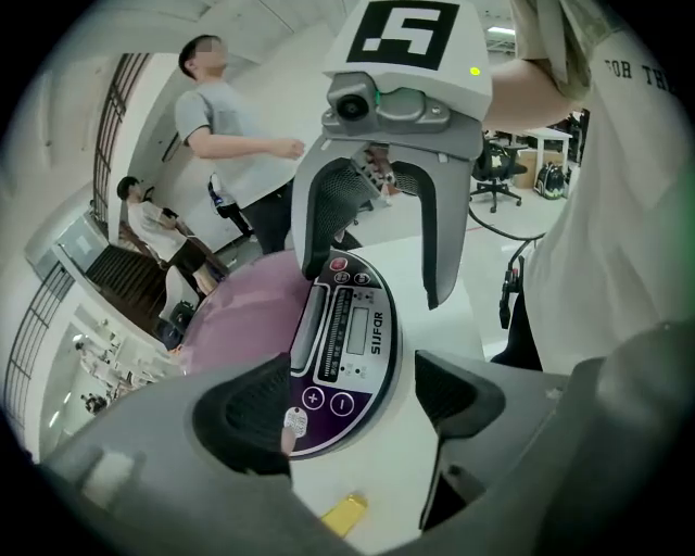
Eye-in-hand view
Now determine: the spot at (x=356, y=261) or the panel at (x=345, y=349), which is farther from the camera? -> The more distant is the spot at (x=356, y=261).
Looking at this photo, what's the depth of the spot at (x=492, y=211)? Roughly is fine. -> Around 136 cm.
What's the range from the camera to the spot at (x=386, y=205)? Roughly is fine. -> Somewhere near 224 cm.
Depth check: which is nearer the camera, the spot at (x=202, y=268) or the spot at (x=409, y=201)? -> It looks like the spot at (x=202, y=268) is nearer.
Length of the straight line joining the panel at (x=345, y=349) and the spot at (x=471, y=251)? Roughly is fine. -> That's roughly 158 cm.
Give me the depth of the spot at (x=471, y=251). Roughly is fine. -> Depth: 125 cm.
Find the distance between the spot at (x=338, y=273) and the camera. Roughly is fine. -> The depth is 17 cm.
